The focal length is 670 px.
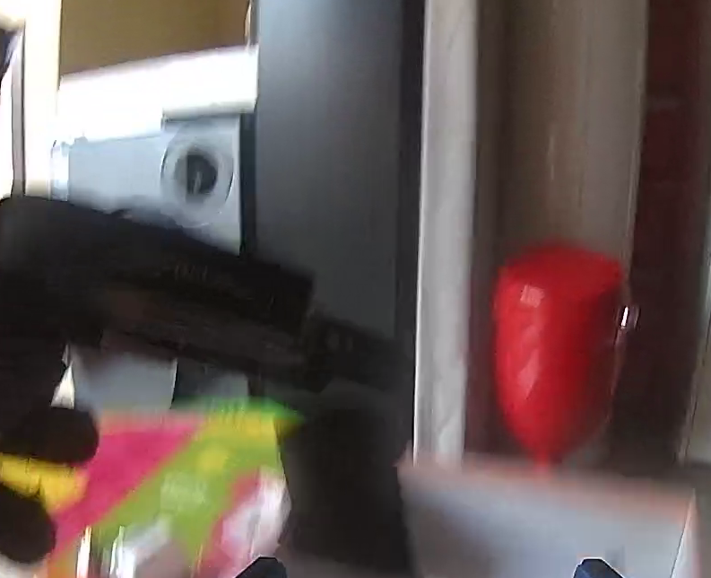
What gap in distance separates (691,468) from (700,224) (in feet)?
2.060

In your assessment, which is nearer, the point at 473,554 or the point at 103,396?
the point at 473,554

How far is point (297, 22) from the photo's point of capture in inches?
48.86

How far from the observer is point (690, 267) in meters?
1.561

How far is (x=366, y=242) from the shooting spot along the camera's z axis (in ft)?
4.216

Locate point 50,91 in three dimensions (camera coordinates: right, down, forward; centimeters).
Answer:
(-80.4, -54.6, 159.0)

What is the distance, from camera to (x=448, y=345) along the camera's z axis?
124.9 centimetres

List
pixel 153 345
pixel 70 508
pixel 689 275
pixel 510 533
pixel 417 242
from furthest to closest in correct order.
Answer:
pixel 689 275 > pixel 417 242 > pixel 70 508 > pixel 510 533 > pixel 153 345

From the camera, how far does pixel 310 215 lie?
1.319 m

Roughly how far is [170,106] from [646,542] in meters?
1.362

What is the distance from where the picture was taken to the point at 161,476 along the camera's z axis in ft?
1.607

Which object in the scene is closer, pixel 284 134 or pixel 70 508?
pixel 70 508

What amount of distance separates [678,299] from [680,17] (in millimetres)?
768

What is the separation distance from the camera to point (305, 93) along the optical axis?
126.7 cm

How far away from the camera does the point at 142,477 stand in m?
0.486

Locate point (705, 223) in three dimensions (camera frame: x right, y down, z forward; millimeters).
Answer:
(857, -192, 1501)

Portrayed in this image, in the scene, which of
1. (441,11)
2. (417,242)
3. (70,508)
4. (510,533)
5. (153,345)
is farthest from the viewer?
(417,242)

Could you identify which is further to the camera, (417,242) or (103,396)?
(103,396)

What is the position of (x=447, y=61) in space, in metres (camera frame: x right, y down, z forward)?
(0.153, -0.409, 1.137)

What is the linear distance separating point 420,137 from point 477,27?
0.229 metres

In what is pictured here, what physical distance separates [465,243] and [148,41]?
48.06 inches

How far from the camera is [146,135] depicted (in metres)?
1.416

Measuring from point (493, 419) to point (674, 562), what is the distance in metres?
1.041
